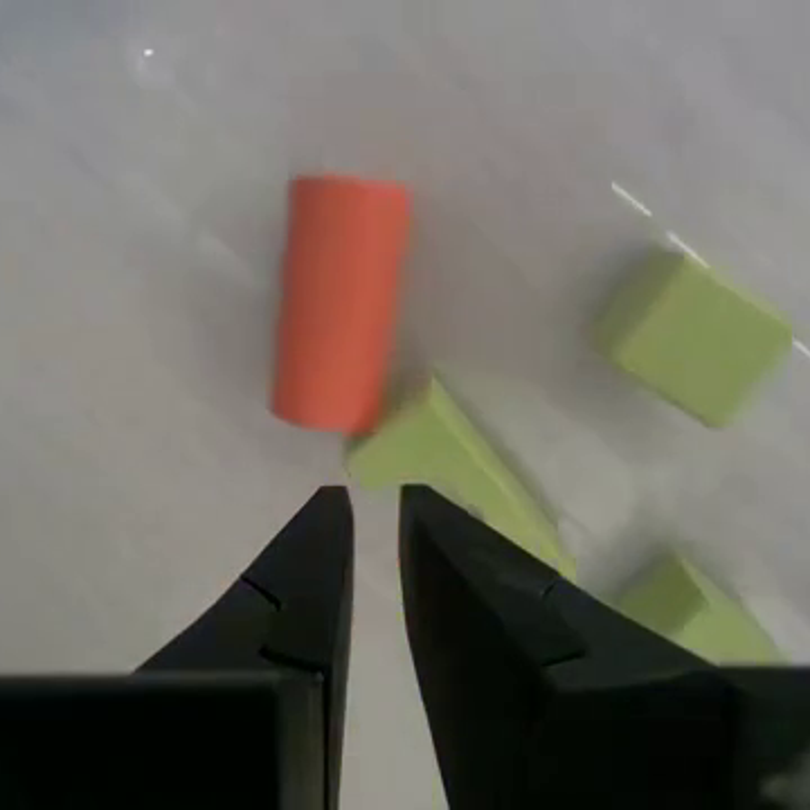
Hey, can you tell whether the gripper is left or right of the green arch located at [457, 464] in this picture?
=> Left.
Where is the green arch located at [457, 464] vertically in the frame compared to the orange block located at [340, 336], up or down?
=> Down.
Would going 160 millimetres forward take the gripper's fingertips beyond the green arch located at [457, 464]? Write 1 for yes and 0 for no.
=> 1
